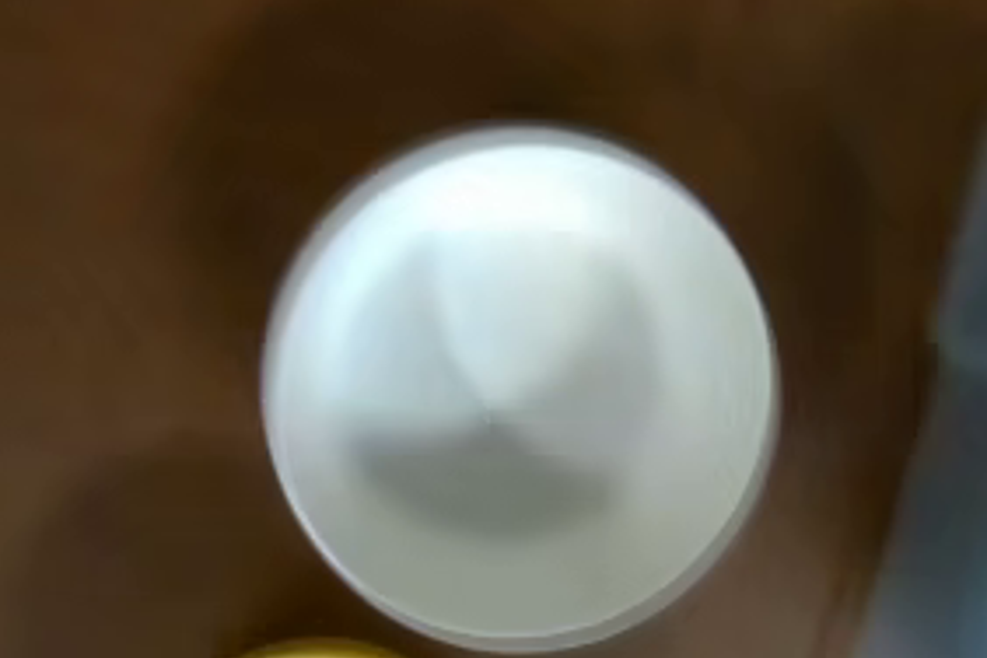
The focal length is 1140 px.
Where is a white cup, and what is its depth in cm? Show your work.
Position in the image: (516, 348)
Opposite edges: (402, 156), (636, 622)
Span in pixels = √((636 − 402)² + (622 − 156)²) = 521 px
Physical span ≈ 13.3 cm
Distance = focal length × physical span / span in pixels = 1140 × 13.3 / 521 = 29.1 cm
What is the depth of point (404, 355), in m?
0.31
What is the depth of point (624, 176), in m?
0.27
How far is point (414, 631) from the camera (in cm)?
32.3
